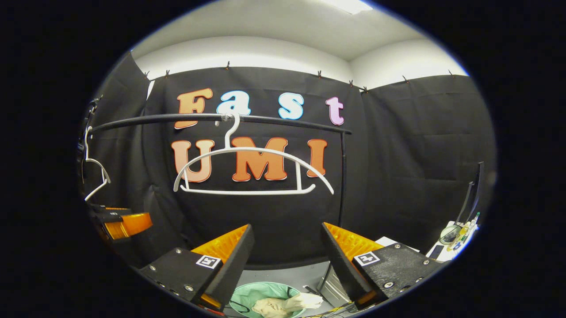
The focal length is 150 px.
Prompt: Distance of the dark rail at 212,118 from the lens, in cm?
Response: 25.6 cm

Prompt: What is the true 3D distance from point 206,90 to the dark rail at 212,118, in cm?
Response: 84.8 cm

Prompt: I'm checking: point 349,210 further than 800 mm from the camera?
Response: yes

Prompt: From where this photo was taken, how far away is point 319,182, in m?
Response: 1.041 m

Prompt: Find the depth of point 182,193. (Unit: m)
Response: 0.824 m

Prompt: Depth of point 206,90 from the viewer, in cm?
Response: 80.2 cm

